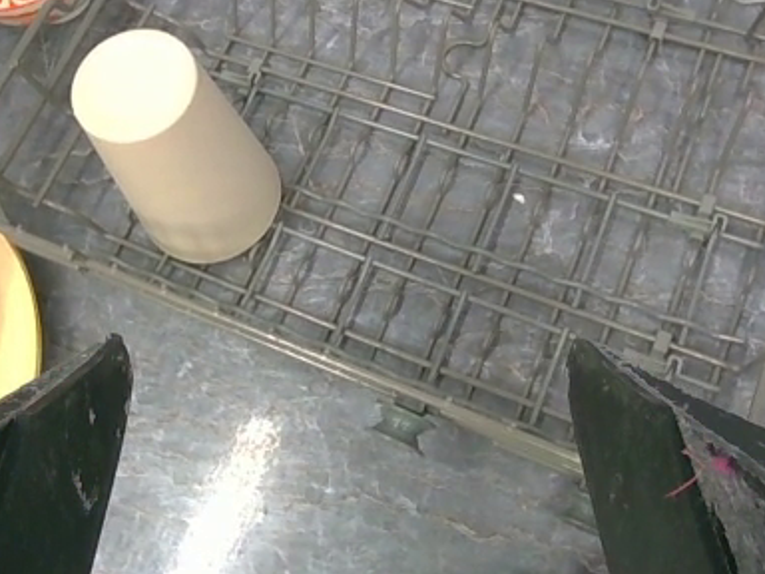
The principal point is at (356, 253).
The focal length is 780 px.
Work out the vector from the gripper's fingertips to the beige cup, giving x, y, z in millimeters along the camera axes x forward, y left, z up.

[225, 78, 62]

